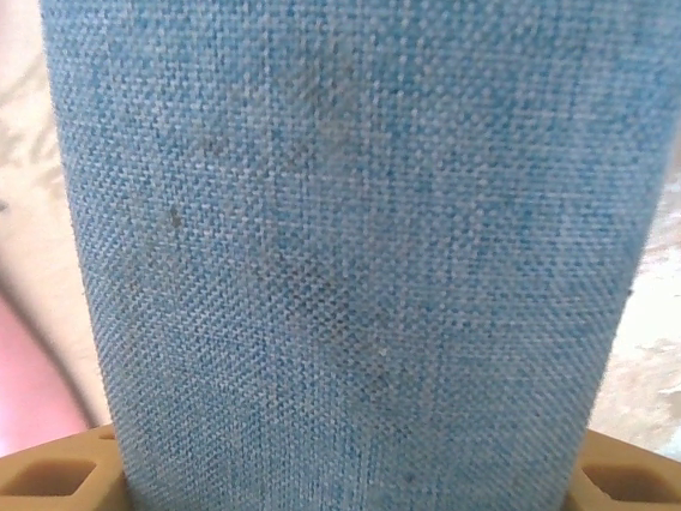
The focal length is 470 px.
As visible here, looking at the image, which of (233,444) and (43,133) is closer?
(233,444)

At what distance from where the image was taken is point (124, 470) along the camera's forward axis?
2.66 inches

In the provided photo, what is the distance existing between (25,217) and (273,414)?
168mm

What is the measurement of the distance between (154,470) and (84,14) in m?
0.055

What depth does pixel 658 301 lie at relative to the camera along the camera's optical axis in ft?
0.401

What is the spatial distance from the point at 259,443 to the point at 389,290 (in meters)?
0.026

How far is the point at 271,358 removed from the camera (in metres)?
0.054

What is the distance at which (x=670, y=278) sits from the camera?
0.120 meters

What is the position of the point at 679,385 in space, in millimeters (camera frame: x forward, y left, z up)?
(127, -94, -36)

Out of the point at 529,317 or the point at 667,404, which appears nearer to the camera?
the point at 529,317

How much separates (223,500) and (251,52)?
0.055 meters

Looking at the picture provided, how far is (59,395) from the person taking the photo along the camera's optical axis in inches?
7.86

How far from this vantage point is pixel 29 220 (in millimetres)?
177

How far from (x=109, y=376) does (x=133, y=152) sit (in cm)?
2.9

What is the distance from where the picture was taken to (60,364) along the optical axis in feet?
0.658

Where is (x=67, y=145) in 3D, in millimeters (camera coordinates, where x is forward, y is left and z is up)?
(53, 31, 12)

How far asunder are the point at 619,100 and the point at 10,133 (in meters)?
0.191

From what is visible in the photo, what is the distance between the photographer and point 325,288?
5.1 centimetres

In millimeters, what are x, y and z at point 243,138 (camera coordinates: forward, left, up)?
(48, 10, 12)

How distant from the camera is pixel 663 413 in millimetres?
131
